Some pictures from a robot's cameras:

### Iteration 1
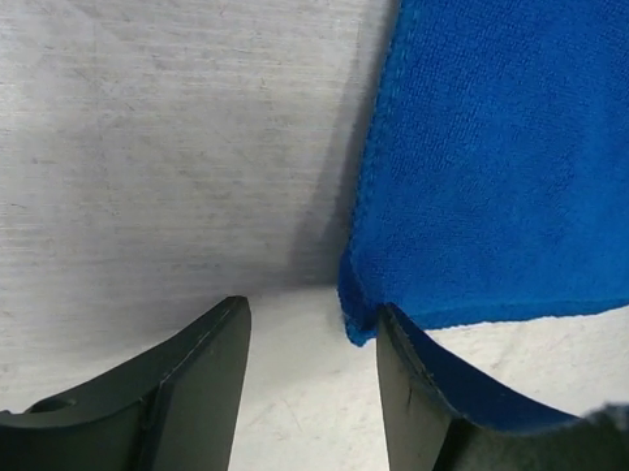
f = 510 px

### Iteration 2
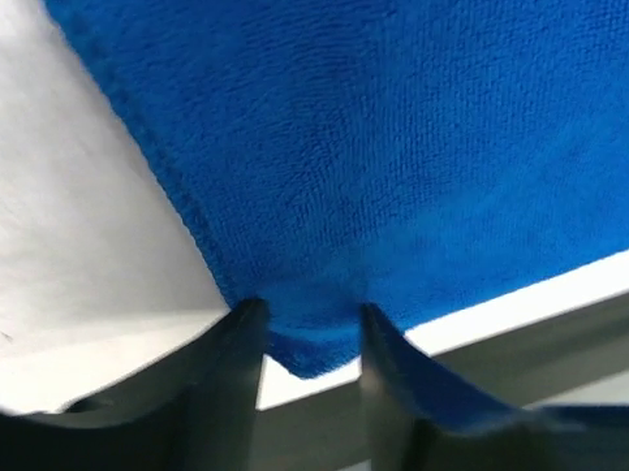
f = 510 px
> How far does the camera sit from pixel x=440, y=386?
83mm.
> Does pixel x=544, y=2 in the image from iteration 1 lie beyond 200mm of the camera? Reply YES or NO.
NO.
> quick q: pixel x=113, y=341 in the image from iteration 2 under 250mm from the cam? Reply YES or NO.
YES.
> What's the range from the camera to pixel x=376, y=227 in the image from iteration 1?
148mm.
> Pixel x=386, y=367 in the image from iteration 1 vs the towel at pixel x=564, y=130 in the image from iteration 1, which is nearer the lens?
Pixel x=386, y=367 in the image from iteration 1.
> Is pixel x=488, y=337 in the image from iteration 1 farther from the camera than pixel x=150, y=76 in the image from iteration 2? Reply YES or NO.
YES.
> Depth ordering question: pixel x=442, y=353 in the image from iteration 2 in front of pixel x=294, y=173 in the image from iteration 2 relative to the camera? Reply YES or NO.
NO.
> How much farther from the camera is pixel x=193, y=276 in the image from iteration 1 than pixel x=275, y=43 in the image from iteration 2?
51mm.
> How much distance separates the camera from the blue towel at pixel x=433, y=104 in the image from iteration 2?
107mm.
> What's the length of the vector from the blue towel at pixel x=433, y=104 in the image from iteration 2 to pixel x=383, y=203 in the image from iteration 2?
28mm.
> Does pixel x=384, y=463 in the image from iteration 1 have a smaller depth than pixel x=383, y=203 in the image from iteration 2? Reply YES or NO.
NO.
